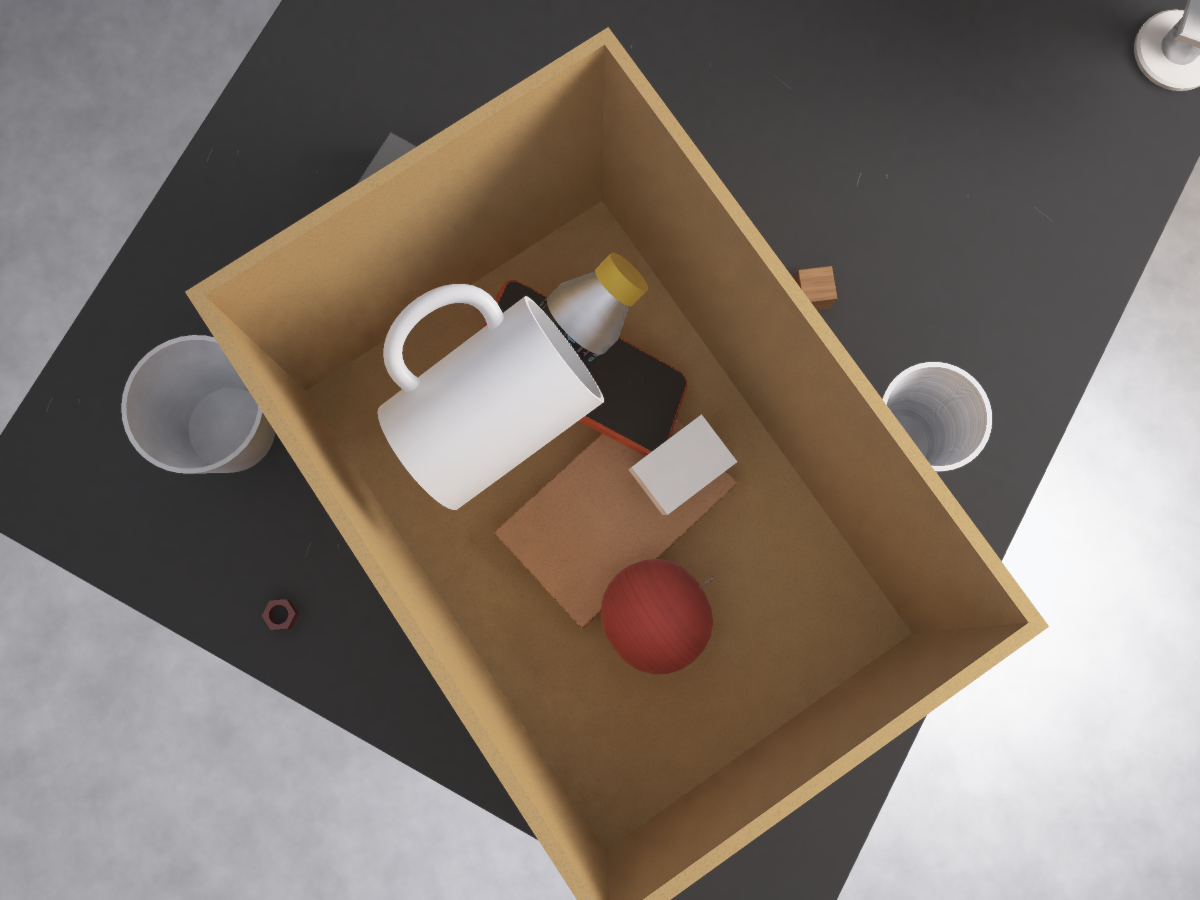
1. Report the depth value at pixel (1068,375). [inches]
32.6
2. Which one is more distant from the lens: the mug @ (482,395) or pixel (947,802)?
pixel (947,802)
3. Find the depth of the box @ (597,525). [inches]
30.9
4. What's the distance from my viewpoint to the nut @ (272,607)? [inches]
31.1
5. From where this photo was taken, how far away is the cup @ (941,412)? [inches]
30.8
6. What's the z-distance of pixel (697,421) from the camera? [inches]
29.2
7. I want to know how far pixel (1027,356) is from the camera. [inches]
32.7
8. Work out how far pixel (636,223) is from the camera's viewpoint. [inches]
31.4
